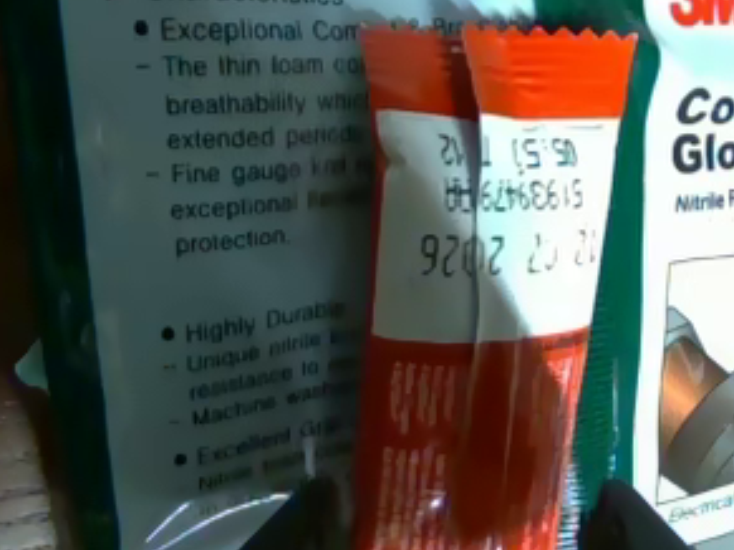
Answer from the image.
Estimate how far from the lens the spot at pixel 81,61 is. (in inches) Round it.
3 inches
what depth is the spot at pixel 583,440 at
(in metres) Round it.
0.11 metres
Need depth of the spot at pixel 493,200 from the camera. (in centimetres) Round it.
9 centimetres
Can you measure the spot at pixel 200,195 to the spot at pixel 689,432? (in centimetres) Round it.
8 centimetres
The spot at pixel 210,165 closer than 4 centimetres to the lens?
No
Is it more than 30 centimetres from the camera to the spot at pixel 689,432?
No
